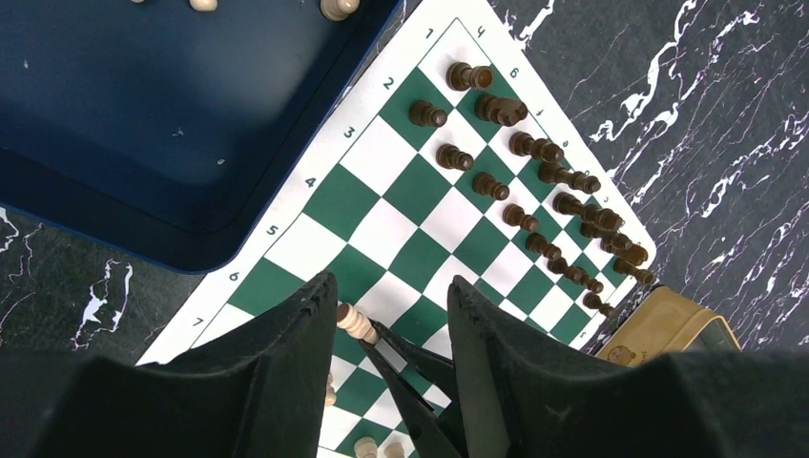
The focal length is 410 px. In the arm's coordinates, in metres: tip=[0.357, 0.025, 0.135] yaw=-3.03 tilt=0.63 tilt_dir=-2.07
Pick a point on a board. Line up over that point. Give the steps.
Board: pixel (380, 217)
Spot straight below the gripper: (318, 196)
Gap right in the picture ≈ 0.040 m
Gap up in the picture ≈ -0.019 m
Picture right, in the arm's axes = (cos(yaw), sin(yaw)) = (cos(-3.03), sin(-3.03)) = (-0.994, -0.111)
Picture up, in the arm's axes = (-sin(yaw), cos(yaw)) = (0.111, -0.994)
Move = gap right × picture right + gap up × picture up = 0.040 × (-0.994, -0.111) + (-0.019) × (0.111, -0.994) = (-0.042, 0.014) m
Goal = tip + move = (0.357, 0.025) + (-0.042, 0.014) = (0.315, 0.039) m
Length of the move = √((-0.042)² + 0.014²) = 0.044 m
Lined up already (within 0.02 m)? 0.044 ≥ 0.02, so no
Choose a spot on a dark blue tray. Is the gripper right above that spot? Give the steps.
Dark blue tray: pixel (167, 100)
Spot straight below the gripper: (318, 196)
Gap right in the picture ≈ -0.072 m
Gap up in the picture ≈ 0.057 m
Picture right, in the arm's axes = (cos(yaw), sin(yaw)) = (cos(-3.03), sin(-3.03)) = (-0.994, -0.111)
Picture up, in the arm's axes = (-sin(yaw), cos(yaw)) = (0.111, -0.994)
Move = gap right × picture right + gap up × picture up = -0.072 × (-0.994, -0.111) + 0.057 × (0.111, -0.994) = (0.078, -0.049) m
Goal = tip + move = (0.357, 0.025) + (0.078, -0.049) = (0.435, -0.024) m
Length of the move = √(0.078² + (-0.049)²) = 0.092 m
Lined up (within 0.02 m)? 0.092 ≥ 0.02, so no
